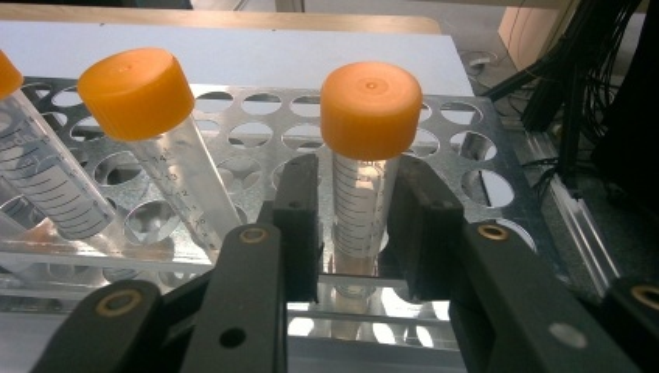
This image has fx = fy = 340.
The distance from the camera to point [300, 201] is 7.8 cm.
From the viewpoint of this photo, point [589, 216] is 105.0 cm away.
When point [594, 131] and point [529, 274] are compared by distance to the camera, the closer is point [529, 274].
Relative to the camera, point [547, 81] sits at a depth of 122.1 cm.
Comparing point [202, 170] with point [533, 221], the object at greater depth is point [533, 221].
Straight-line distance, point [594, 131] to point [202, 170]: 154.1 cm.
